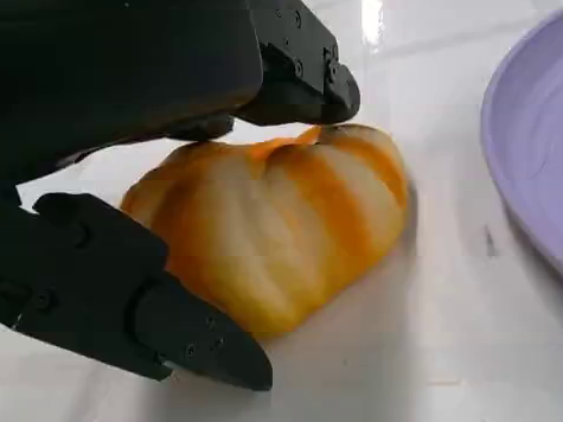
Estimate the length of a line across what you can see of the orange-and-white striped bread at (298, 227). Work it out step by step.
Actual size ≈ 5.7 cm
Endpoints: (233, 143), (345, 287)
Apparent size = √((345 - 233)² + (287 - 143)²) = 182 px
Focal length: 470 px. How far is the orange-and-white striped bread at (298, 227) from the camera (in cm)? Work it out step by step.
Distance from the camera = focal length · actual size / apparent size = 470 · 5.7 / 182 = 14.7 cm
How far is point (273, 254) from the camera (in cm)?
13.3
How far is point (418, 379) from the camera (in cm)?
12.7
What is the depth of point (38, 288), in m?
0.08
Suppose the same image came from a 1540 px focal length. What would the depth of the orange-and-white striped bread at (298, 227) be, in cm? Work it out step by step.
Distance from the camera = focal length · actual size / apparent size = 1540 · 5.7 / 182 = 48.2 cm
